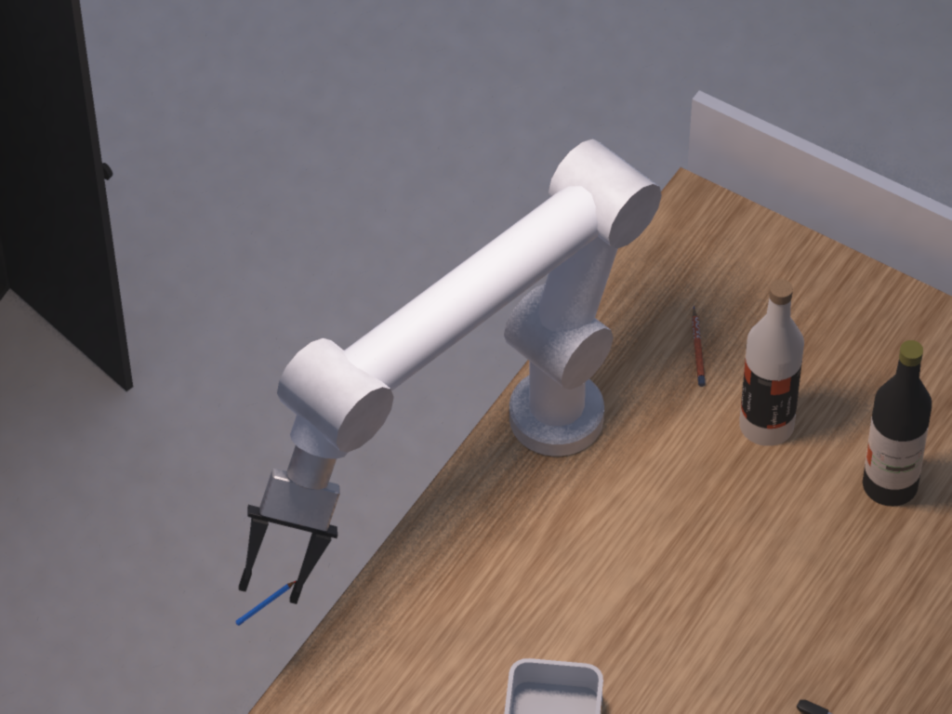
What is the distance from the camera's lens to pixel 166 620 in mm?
5310

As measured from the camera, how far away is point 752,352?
4600mm

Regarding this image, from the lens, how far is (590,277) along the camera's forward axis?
14.794ft

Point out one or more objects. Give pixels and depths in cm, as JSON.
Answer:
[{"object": "bottle", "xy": [898, 432], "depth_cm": 454.2}, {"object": "pencil", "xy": [264, 603], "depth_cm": 443.4}]

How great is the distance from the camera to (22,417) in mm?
5544

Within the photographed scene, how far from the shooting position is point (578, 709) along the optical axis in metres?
4.48

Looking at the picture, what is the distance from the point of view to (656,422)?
4763mm

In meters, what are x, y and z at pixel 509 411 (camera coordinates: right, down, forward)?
(0.047, 0.075, 4.737)

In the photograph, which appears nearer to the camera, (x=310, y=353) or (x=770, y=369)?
(x=310, y=353)

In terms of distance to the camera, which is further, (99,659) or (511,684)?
(99,659)

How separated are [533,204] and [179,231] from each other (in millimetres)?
594

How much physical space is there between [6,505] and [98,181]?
0.60 m

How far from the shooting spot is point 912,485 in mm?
4653

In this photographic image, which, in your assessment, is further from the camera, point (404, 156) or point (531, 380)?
point (404, 156)

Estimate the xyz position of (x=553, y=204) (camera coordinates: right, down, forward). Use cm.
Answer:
(9.9, -19.6, 442.2)

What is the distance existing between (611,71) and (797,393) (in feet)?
4.70

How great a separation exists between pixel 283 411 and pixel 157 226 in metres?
0.45

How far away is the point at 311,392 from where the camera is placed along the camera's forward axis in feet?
14.04
